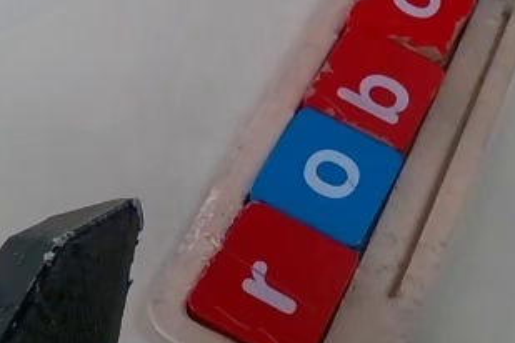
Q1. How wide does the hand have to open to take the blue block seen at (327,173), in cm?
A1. 3 centimeters

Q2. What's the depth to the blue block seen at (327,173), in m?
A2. 0.17 meters

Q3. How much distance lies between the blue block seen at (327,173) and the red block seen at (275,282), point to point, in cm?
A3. 3 centimeters

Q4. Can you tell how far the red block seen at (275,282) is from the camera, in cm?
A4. 16 centimeters

